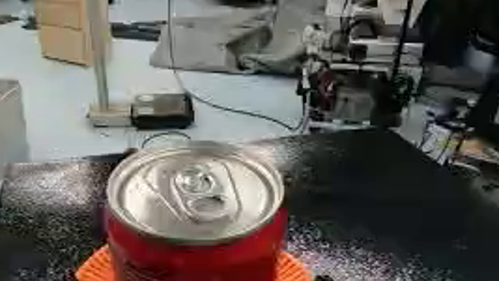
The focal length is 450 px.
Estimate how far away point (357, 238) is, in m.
0.383
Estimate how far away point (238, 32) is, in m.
4.101
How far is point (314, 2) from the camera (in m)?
2.825
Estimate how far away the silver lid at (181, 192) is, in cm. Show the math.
True size: about 5.3 cm
Opposite edges: (107, 192), (283, 192)
Size in the image = 283 - 107 = 176 px
Distance from the camera = focal length * true size / size in the image = 450 * 5.3 / 176 = 13.6 cm
